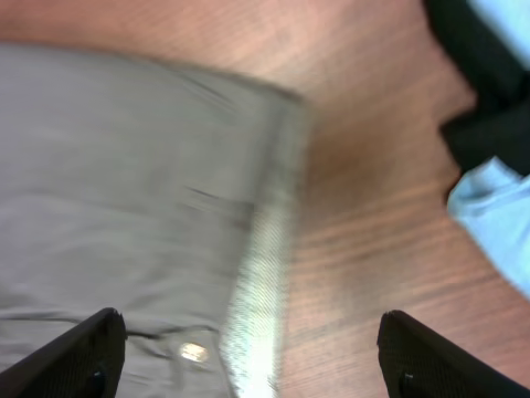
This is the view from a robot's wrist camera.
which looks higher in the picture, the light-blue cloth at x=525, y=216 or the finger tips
the light-blue cloth at x=525, y=216
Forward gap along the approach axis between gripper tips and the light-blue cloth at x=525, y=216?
10.2 centimetres
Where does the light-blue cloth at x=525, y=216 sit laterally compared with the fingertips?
right: 15.0 centimetres
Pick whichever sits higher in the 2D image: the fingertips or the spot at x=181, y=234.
the spot at x=181, y=234
